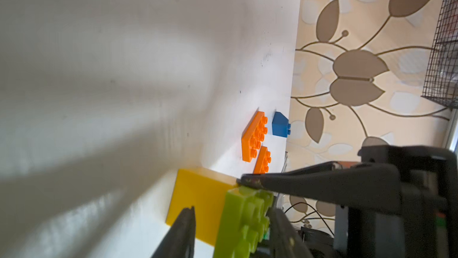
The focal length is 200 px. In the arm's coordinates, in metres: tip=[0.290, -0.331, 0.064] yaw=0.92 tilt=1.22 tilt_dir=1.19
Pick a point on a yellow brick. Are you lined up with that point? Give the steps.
Yellow brick: at (201, 185)
Where the gripper would land if lowered vertically: (231, 218)
Gap right in the picture ~ 0.015 m (measured in the arm's xy plane; from this camera angle, the point appears left of the landing spot)
Gap up in the picture ~ 0.002 m
Picture right, in the arm's axes = (cos(yaw), sin(yaw)) = (cos(0.92), sin(0.92)) = (0.606, 0.796)
Picture up, in the arm's axes = (-sin(yaw), cos(yaw)) = (-0.796, 0.606)
Move = gap right * picture right + gap up * picture up = 0.015 * (0.606, 0.796) + 0.002 * (-0.796, 0.606) = (0.007, 0.013) m
Goal = tip + move = (0.290, -0.331) + (0.007, 0.013) = (0.297, -0.318) m
Length of the move = sqrt(0.007**2 + 0.013**2) = 0.015 m
Lined up (within 0.02 m)? 0.015 < 0.02, so yes
